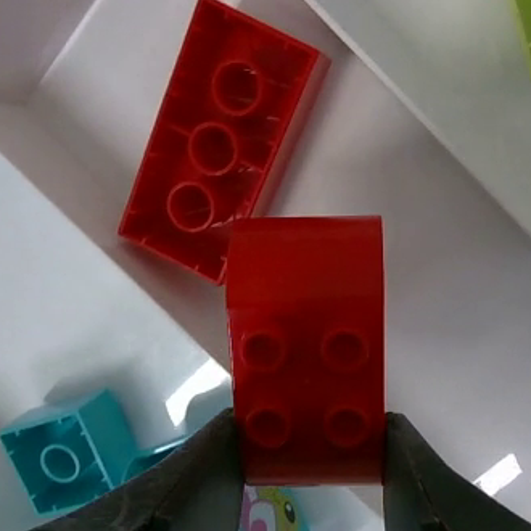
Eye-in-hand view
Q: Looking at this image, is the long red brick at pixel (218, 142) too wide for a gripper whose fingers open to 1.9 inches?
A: No
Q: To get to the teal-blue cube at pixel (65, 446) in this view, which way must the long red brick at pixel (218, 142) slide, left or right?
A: Left
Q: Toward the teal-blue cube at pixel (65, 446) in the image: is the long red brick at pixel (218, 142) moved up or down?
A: Down
